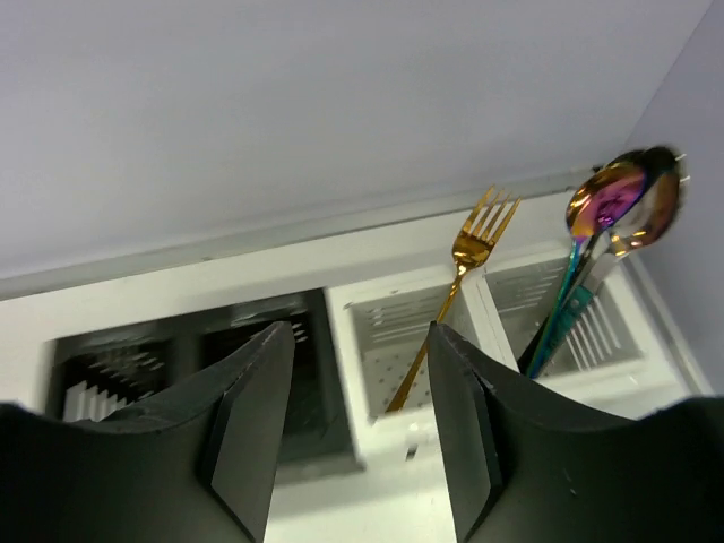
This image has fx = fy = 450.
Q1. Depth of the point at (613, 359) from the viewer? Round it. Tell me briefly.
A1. Along the camera's viewing axis, the point at (613, 359) is 29 cm out.

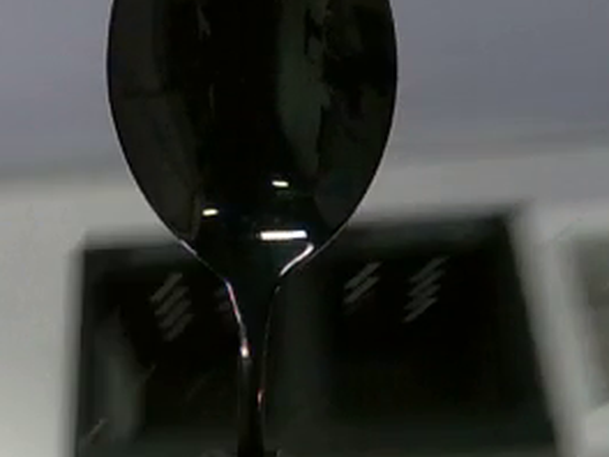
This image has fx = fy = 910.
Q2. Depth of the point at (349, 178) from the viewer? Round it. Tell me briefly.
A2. Along the camera's viewing axis, the point at (349, 178) is 14 cm out.

